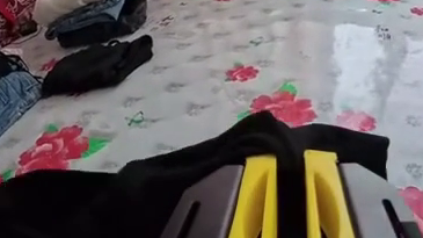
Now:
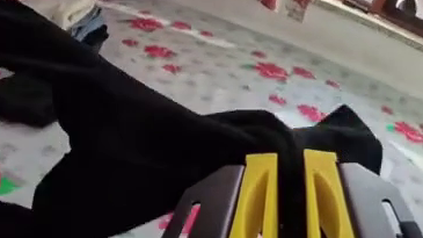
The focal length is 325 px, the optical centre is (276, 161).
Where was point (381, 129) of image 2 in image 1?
out of view
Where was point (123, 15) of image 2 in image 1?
out of view
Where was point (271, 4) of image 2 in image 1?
out of view
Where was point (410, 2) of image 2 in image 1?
out of view
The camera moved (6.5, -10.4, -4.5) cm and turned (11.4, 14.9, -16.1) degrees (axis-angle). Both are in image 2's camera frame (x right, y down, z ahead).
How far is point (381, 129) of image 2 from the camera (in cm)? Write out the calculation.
Same point in image 1: out of view, so can't triangulate
Depth ≈ 145.3 cm
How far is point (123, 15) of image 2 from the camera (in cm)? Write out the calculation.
Same point in image 1: out of view, so can't triangulate
Depth ≈ 159.1 cm
